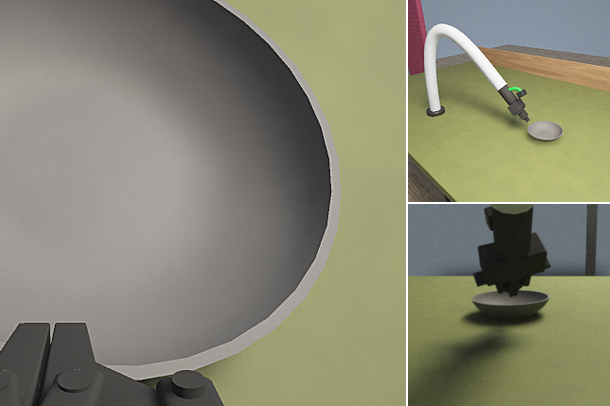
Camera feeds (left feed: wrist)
How far to the left or right of where the gripper is pointing is the bowl, in inches?
0.1 in to the right.
On the wrist camera, does the arm need to shift up or down to be pointed dead at the bowl?
Up.
Along the gripper's pointing direction, how far is the fingertip plane from the bowl, in inches?
3.5 in.
